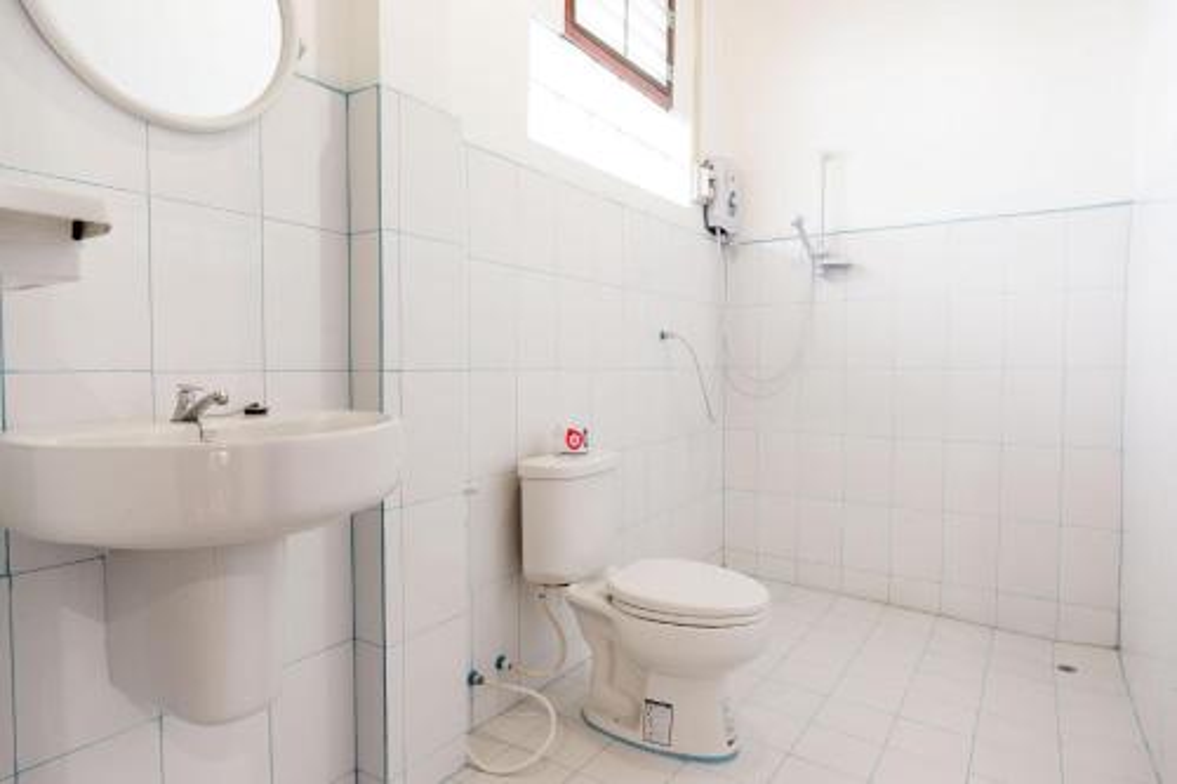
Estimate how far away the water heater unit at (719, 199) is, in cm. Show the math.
Opposite edges: (719, 161), (719, 237)
Actual size ~ 30.5 cm
Apparent size = 237 - 161 = 76 px
Focal length ~ 690 px
Depth = focal length * actual size / apparent size = 690 * 30.5 / 76 = 276.9 cm
